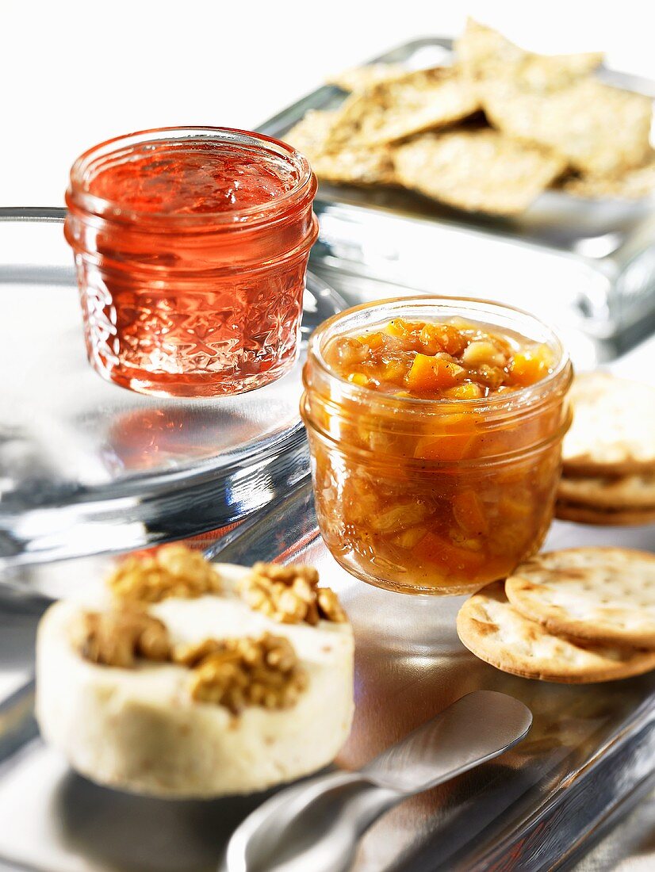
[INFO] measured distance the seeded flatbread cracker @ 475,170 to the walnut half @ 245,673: 34 centimeters
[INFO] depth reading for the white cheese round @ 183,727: 38 centimeters
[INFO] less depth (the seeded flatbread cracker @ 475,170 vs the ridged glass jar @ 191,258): the ridged glass jar
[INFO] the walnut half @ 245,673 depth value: 39 centimeters
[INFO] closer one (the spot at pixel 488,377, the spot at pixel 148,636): the spot at pixel 148,636
